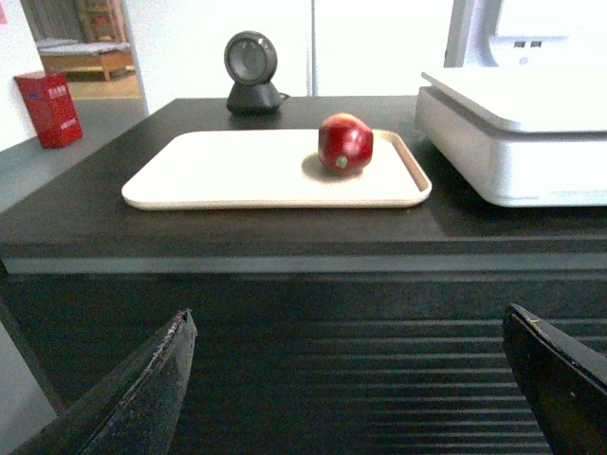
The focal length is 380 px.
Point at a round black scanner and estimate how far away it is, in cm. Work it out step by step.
Position in the image: (252, 85)
Edges: (251, 32), (256, 113)
Size in pixels = √((256 - 251)² + (113 - 32)²) = 81 px
Real size ≈ 13.4 cm
Distance from the camera = focal length · real size / size in pixels = 380 · 13.4 / 81 = 62.9 cm
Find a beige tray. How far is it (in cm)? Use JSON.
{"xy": [275, 171], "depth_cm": 44.5}
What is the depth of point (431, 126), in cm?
47.7
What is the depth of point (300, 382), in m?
0.376
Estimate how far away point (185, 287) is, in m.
0.336
